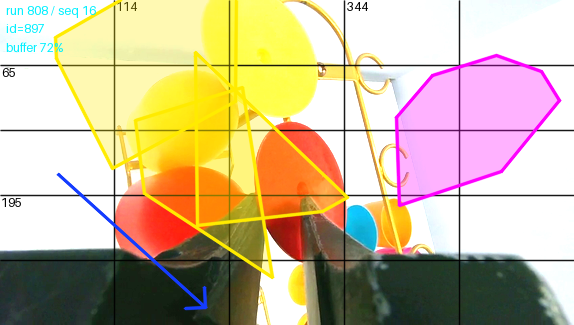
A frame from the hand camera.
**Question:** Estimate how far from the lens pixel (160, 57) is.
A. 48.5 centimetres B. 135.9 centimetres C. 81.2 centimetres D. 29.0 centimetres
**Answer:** A. 48.5 centimetres

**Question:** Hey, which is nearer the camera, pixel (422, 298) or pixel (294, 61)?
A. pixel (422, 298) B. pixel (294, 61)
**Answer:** A. pixel (422, 298)

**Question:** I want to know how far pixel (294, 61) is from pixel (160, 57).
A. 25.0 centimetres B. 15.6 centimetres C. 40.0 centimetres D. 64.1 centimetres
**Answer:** C. 40.0 centimetres

